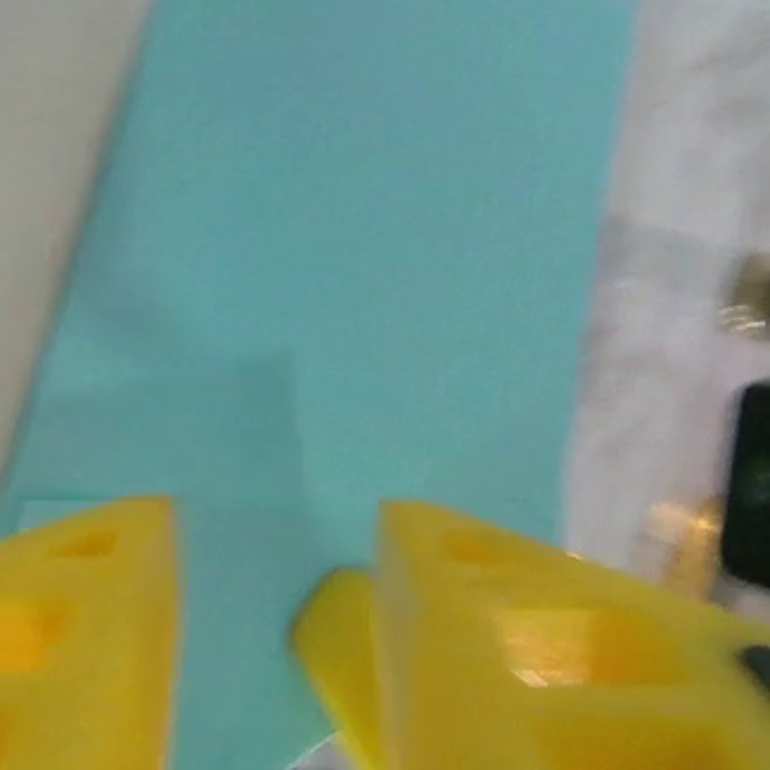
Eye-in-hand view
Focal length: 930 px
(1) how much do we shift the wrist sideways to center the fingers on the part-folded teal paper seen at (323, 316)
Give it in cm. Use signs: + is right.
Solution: 0.7
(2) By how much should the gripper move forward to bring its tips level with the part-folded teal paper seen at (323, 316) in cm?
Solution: 5.6
